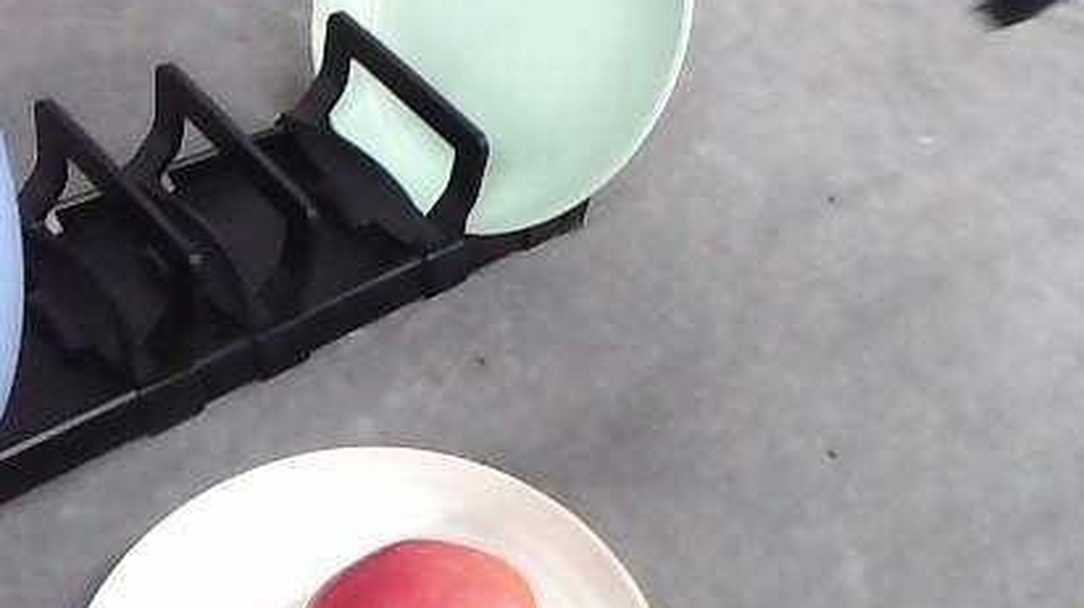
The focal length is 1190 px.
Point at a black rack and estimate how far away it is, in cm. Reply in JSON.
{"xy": [196, 275], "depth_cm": 44.4}
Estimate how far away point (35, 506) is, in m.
0.445
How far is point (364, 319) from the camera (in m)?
0.536
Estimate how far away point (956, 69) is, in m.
0.814
